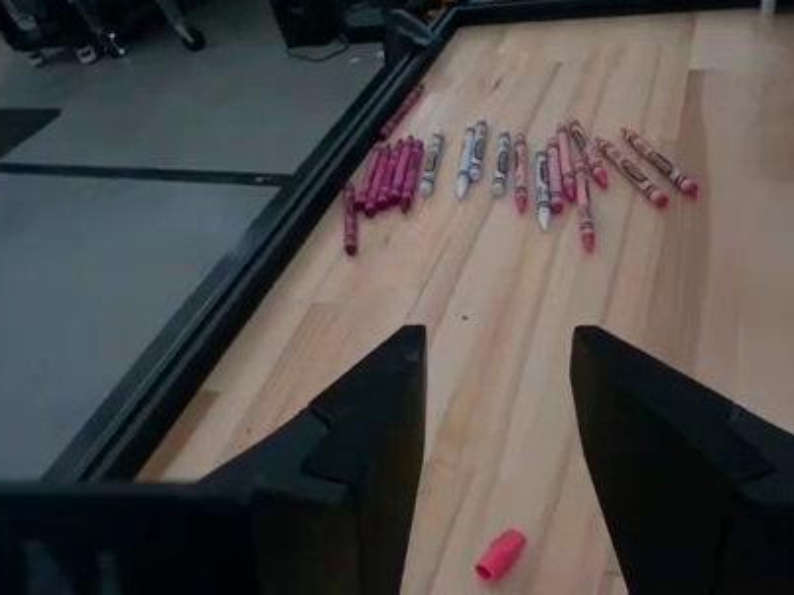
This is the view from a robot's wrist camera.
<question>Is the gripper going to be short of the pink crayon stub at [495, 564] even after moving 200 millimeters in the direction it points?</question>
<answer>no</answer>
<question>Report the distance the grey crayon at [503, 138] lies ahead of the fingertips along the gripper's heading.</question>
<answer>0.409 meters</answer>
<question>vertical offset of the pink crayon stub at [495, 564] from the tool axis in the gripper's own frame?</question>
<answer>down by 0.155 meters</answer>
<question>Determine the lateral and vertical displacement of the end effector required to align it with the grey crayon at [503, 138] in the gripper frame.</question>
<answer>right by 0.028 meters; down by 0.037 meters</answer>
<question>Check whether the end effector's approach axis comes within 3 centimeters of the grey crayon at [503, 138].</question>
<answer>no</answer>
